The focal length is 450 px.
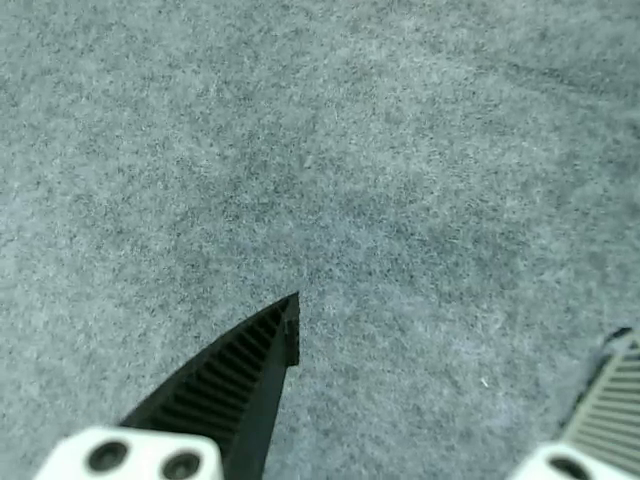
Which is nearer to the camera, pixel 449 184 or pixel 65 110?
pixel 449 184

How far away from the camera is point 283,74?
20.5cm

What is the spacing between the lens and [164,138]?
0.707 feet

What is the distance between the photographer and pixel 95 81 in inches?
9.30

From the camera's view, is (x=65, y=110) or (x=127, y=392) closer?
(x=127, y=392)

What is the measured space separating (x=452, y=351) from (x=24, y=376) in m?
0.190

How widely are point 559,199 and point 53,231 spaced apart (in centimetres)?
22.4

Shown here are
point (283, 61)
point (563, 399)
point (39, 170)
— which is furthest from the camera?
point (39, 170)

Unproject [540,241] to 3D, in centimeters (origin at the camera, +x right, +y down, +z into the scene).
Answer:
(7.7, 0.0, 15.8)

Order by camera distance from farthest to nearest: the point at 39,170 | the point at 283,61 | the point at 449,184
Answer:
the point at 39,170 > the point at 283,61 > the point at 449,184

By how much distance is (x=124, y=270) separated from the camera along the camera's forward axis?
0.205 meters

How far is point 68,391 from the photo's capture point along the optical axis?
0.656 feet

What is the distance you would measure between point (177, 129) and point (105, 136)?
0.041m

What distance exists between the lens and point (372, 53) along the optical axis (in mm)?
194

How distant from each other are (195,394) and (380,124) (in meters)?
0.133

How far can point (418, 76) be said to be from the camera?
18.6 cm

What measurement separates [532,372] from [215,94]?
17.5cm

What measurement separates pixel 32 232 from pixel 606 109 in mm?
257

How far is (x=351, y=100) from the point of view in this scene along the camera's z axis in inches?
7.55

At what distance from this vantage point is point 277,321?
0.399ft

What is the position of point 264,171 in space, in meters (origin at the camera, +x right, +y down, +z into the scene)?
(-0.024, -0.030, 0.196)

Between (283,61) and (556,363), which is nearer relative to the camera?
(556,363)

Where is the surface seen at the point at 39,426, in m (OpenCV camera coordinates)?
(-0.124, 0.082, 0.200)
